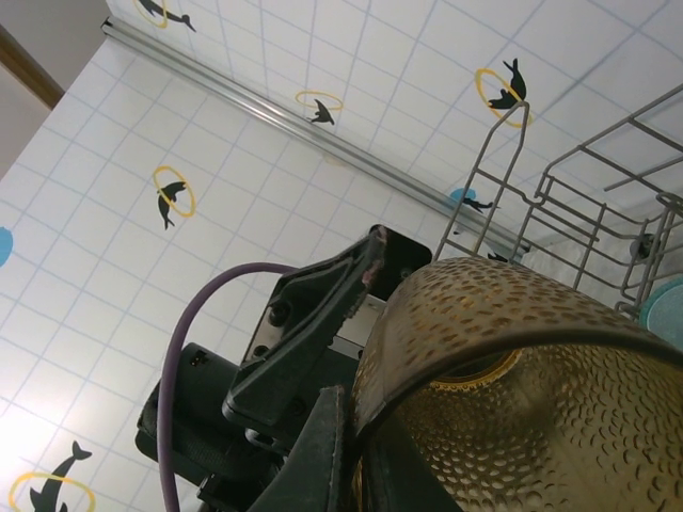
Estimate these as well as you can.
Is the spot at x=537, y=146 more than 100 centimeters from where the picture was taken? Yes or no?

No

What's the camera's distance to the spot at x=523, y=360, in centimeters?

13.0 centimeters

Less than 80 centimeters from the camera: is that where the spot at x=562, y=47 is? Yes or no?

Yes

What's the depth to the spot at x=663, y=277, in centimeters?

43.5 centimeters

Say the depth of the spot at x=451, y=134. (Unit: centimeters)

66.0 centimeters

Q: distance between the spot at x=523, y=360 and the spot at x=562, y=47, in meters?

0.429 meters

